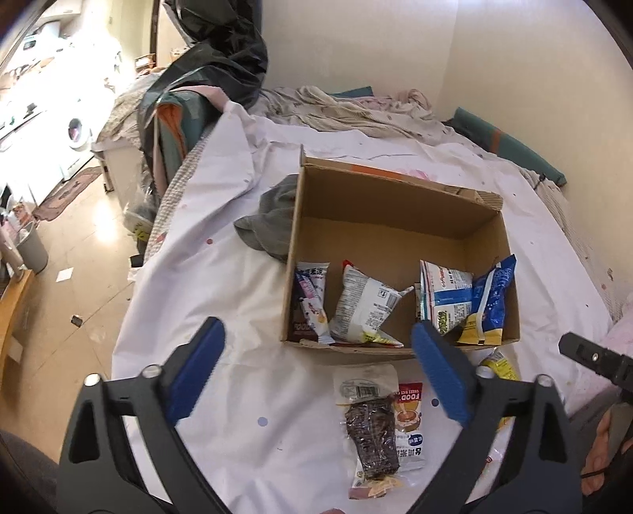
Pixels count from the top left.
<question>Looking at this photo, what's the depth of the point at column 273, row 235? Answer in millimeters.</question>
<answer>341</answer>
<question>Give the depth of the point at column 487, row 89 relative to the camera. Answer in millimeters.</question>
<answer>1035</answer>
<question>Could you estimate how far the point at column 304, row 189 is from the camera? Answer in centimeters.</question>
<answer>27.2</answer>
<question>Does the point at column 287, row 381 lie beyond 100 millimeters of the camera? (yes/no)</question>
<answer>Yes.</answer>
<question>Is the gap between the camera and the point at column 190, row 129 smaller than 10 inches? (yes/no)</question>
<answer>No.</answer>
